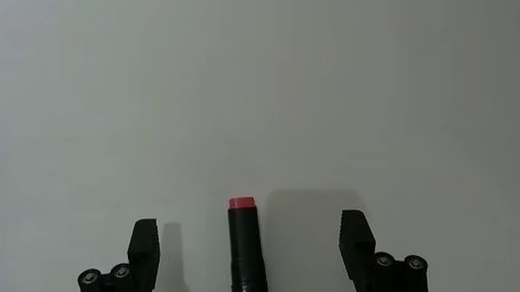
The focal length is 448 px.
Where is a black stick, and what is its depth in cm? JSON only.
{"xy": [244, 260], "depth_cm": 20.8}
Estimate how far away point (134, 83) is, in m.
0.254
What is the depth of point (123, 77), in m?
0.254
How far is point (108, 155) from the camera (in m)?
0.239
